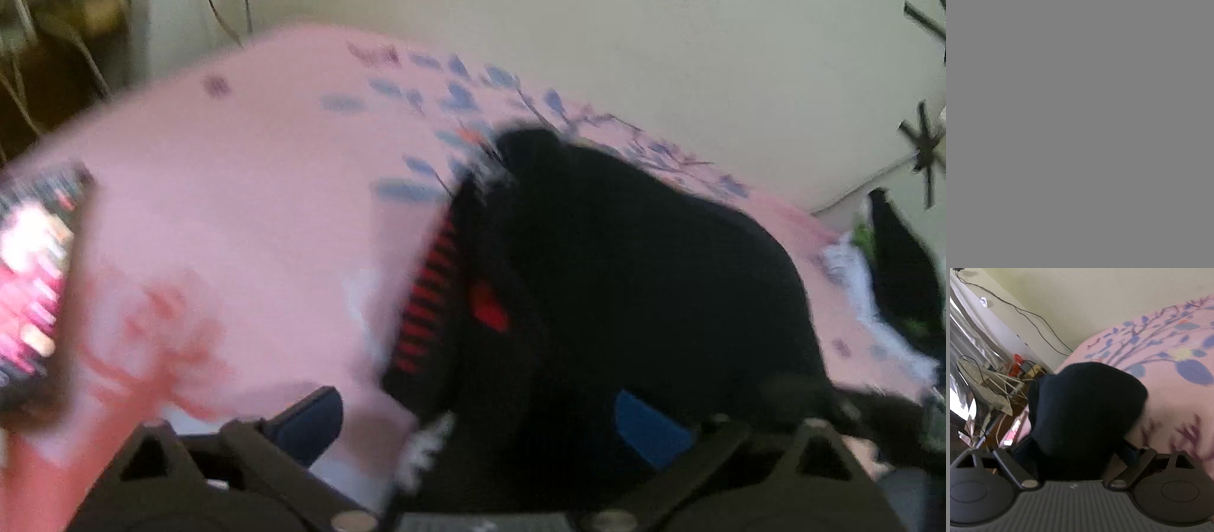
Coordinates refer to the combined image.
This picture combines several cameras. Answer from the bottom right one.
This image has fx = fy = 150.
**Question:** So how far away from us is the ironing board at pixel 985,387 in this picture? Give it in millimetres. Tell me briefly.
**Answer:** 698mm from the camera.

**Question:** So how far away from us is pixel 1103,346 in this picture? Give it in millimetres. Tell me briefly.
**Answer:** 484mm from the camera.

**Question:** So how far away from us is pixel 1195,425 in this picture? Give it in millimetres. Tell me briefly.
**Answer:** 118mm from the camera.

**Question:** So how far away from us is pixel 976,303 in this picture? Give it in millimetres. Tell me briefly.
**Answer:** 604mm from the camera.

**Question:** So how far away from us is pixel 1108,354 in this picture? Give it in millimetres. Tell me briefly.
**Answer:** 408mm from the camera.

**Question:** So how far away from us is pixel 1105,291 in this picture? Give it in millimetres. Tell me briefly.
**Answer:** 416mm from the camera.

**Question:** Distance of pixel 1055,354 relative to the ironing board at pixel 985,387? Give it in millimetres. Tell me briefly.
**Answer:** Somewhere around 441mm.

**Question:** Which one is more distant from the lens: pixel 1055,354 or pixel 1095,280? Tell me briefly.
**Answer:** The farther one is pixel 1055,354.

